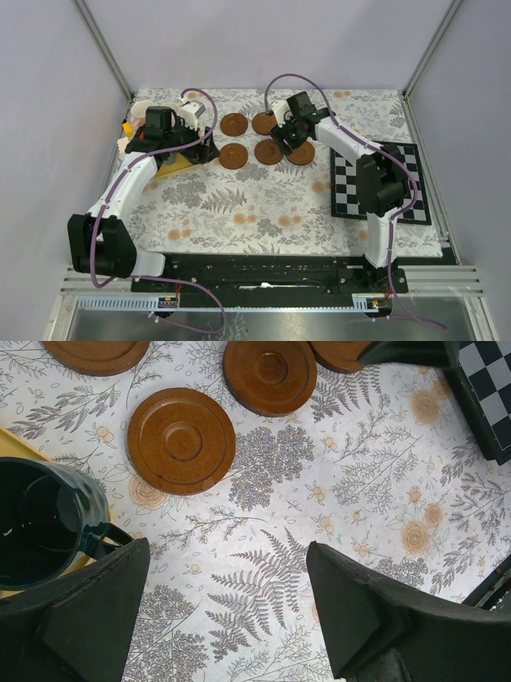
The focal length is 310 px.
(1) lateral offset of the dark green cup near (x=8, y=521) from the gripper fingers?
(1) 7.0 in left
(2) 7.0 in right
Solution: 1
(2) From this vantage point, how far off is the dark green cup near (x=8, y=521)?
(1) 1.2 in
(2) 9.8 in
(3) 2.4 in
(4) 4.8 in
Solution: 2
